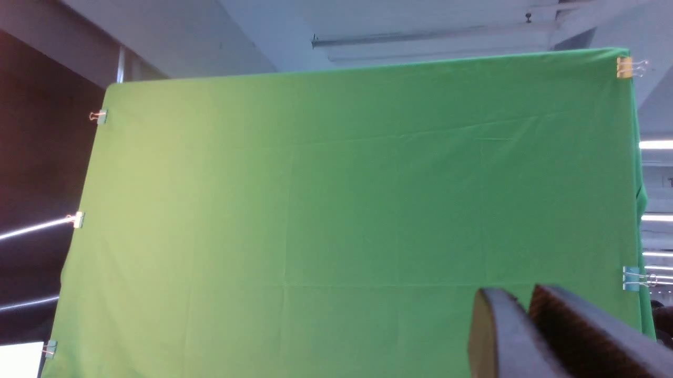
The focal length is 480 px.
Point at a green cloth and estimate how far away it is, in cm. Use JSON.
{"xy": [342, 209], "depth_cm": 64.9}
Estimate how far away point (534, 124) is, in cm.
60.8
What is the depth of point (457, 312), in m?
0.587
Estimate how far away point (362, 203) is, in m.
0.643
